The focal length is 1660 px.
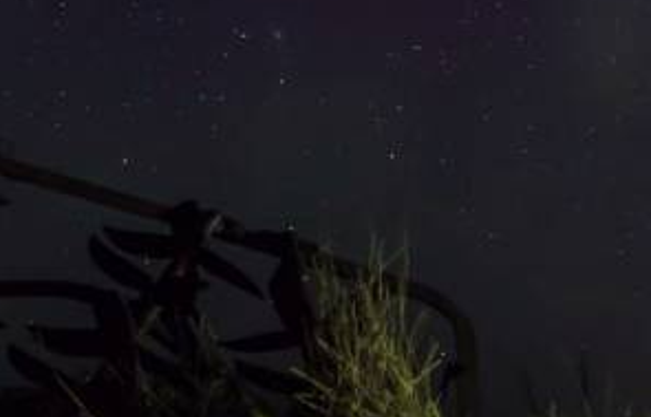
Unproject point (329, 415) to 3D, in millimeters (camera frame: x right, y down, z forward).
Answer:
(7, 305, 2464)

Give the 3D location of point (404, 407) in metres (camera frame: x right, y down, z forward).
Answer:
(0.12, 0.30, 2.52)

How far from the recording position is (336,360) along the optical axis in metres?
2.57

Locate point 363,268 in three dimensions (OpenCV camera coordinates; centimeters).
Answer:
(6, 10, 279)

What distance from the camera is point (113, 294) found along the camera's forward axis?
2547 millimetres

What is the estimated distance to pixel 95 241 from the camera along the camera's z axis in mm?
2606

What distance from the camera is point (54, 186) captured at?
261cm

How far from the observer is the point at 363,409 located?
2.50 metres

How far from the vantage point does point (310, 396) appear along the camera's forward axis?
8.32ft

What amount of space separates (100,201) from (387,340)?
1.64 feet

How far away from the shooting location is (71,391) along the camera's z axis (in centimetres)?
246

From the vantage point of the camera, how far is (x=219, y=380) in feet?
8.49

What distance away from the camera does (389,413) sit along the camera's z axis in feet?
8.18
